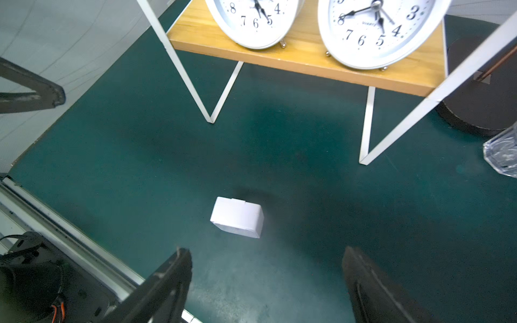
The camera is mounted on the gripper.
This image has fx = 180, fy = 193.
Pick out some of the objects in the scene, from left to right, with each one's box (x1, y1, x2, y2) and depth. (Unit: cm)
- wooden shelf: [167, 0, 446, 96], 21.3 cm
- white alarm clock: [206, 0, 303, 49], 17.2 cm
- small white box: [210, 197, 264, 238], 23.1 cm
- white alarm clock: [318, 0, 451, 69], 16.1 cm

